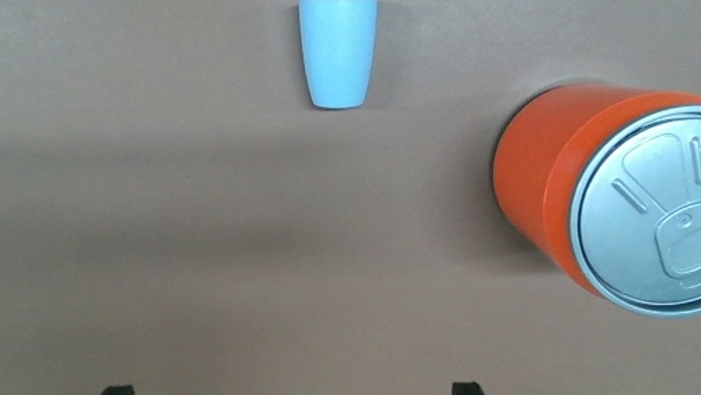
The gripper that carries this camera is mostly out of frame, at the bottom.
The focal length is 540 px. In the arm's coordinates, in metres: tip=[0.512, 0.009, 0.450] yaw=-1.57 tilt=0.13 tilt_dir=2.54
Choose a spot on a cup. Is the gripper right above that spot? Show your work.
Cup: at (337, 27)
Where the gripper would land: (346, 159)
Gap right in the image ≈ -0.005 m
Gap up in the image ≈ 0.137 m
Image right, in the arm's axes = (cos(yaw), sin(yaw)) = (cos(-1.57), sin(-1.57)) = (0.001, -1.000)
Image up, in the arm's axes = (-sin(yaw), cos(yaw)) = (1.000, 0.001)
Move = gap right × image right + gap up × image up = -0.005 × (0.001, -1.000) + 0.137 × (1.000, 0.001) = (0.137, 0.005) m
Goal = tip + move = (0.512, 0.009) + (0.137, 0.005) = (0.649, 0.014) m
Length of the move = √(0.137² + 0.005²) = 0.137 m
Lined up (within 0.02 m)? 0.137 ≥ 0.02, so no
